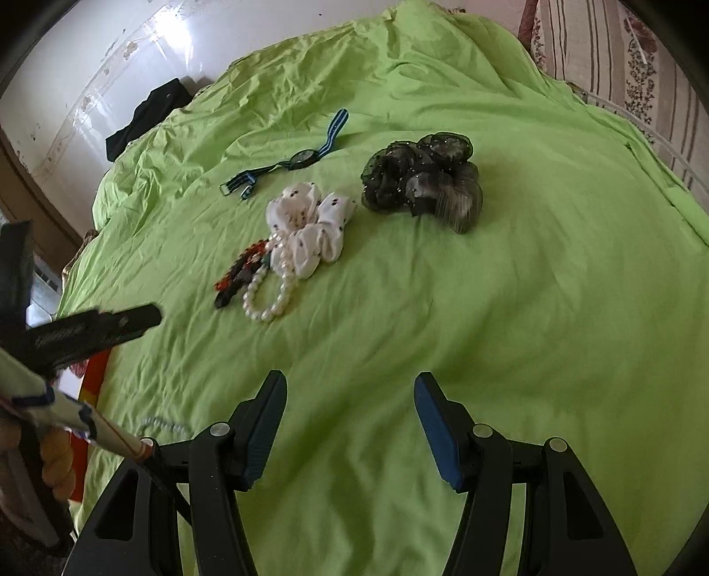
What's the depth to the spot at pixel 321,307?

18.6 cm.

Estimate the distance between the camera and the spot at pixel 318,224.

20.4 cm.

Need the farther of the white dotted scrunchie at pixel 310,231 and the dark sheer scrunchie at pixel 421,182 from the camera.

The white dotted scrunchie.

In this picture, how far from the camera is the blue-strapped watch at pixel 288,162?

34.5 cm.

Now find how far the blue-strapped watch at pixel 288,162 is from the white dotted scrunchie at pixel 310,231.

21.5 cm.

